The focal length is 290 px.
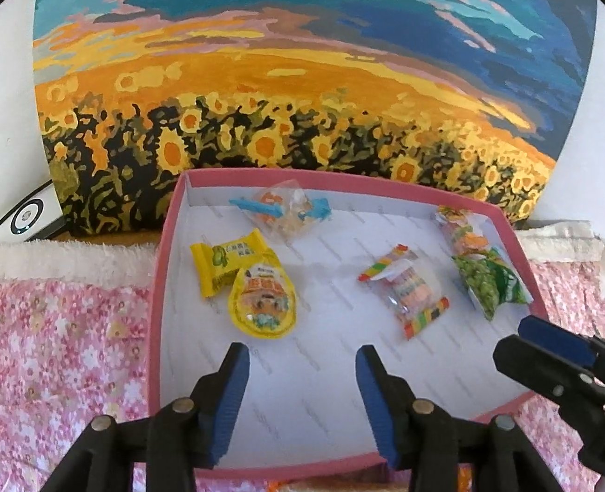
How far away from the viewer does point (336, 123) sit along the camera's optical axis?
179 millimetres

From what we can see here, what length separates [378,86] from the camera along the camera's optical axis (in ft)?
0.539

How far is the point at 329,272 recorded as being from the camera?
18.2 centimetres

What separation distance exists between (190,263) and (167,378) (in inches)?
2.78

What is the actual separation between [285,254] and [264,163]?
64 millimetres

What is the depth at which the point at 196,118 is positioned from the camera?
0.515 feet

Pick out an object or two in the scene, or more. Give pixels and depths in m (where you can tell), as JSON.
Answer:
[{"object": "yellow packet", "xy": [224, 262], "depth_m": 0.151}, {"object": "pink floral bedspread", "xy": [33, 356]}, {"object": "pink-rimmed box", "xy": [156, 332], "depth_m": 0.116}]

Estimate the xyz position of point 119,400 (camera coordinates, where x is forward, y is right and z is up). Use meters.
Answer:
(0.112, -0.098, -0.079)

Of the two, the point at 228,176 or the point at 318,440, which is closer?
the point at 318,440

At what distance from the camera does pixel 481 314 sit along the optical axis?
0.191 metres

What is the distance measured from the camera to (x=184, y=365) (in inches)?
5.13

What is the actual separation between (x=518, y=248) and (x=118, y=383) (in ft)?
1.050

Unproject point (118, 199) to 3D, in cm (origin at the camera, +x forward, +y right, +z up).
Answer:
(17.5, -13.4, 3.8)

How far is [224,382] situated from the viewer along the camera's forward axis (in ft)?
0.276

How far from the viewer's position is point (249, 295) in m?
0.143

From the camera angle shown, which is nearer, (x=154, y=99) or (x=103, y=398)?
(x=103, y=398)

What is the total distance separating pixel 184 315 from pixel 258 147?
0.375 feet

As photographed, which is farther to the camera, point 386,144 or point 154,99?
point 386,144
